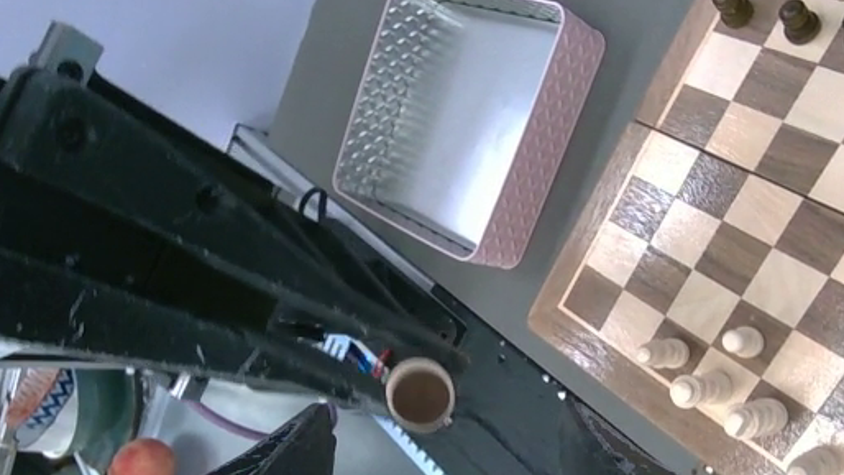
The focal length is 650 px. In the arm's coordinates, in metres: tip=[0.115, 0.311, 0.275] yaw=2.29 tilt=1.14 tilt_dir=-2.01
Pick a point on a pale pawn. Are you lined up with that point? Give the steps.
Pale pawn: pixel (669, 352)
Spot straight below the gripper: (725, 408)
Gap right in the image ~ -0.039 m
Gap up in the image ~ 0.029 m
Image right, in the arm's axes = (cos(yaw), sin(yaw)) = (cos(2.29), sin(2.29)) = (-0.659, 0.752)
Image up, in the arm's axes = (-sin(yaw), cos(yaw)) = (-0.752, -0.659)
Move = gap right * image right + gap up * image up = -0.039 * (-0.659, 0.752) + 0.029 * (-0.752, -0.659) = (0.004, -0.048) m
Goal = tip + move = (0.115, 0.311) + (0.004, -0.048) = (0.119, 0.263) m
Distance to move = sqrt(0.004**2 + (-0.048)**2) = 0.048 m
Lined up (within 0.02 m)? 0.048 >= 0.02, so no
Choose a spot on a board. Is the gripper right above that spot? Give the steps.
Board: pixel (800, 201)
Spot straight below the gripper: (725, 408)
Gap right in the image ~ 0.027 m
Gap up in the image ~ 0.102 m
Image right, in the arm's axes = (cos(yaw), sin(yaw)) = (cos(2.29), sin(2.29)) = (-0.659, 0.752)
Image up, in the arm's axes = (-sin(yaw), cos(yaw)) = (-0.752, -0.659)
Move = gap right * image right + gap up * image up = 0.027 * (-0.659, 0.752) + 0.102 * (-0.752, -0.659) = (-0.094, -0.047) m
Goal = tip + move = (0.115, 0.311) + (-0.094, -0.047) = (0.021, 0.264) m
Distance to move = sqrt((-0.094)**2 + (-0.047)**2) = 0.105 m
Lined up (within 0.02 m)? 0.105 >= 0.02, so no
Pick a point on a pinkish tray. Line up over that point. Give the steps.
Pinkish tray: pixel (475, 84)
Spot straight below the gripper: (725, 408)
Gap right in the image ~ -0.200 m
Gap up in the image ~ 0.244 m
Image right, in the arm's axes = (cos(yaw), sin(yaw)) = (cos(2.29), sin(2.29)) = (-0.659, 0.752)
Image up, in the arm's axes = (-sin(yaw), cos(yaw)) = (-0.752, -0.659)
Move = gap right * image right + gap up * image up = -0.200 * (-0.659, 0.752) + 0.244 * (-0.752, -0.659) = (-0.052, -0.311) m
Goal = tip + move = (0.115, 0.311) + (-0.052, -0.311) = (0.063, 0.000) m
Distance to move = sqrt((-0.052)**2 + (-0.311)**2) = 0.315 m
Lined up before the move (within 0.02 m)? 0.315 >= 0.02, so no
